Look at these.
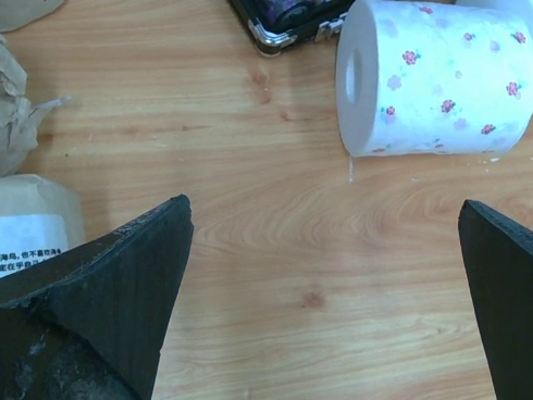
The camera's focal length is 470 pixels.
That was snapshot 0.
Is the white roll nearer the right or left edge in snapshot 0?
right
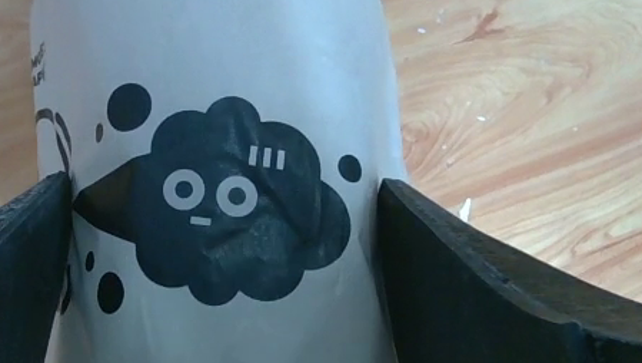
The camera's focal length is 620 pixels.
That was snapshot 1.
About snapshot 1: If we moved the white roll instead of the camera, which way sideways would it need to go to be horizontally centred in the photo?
right
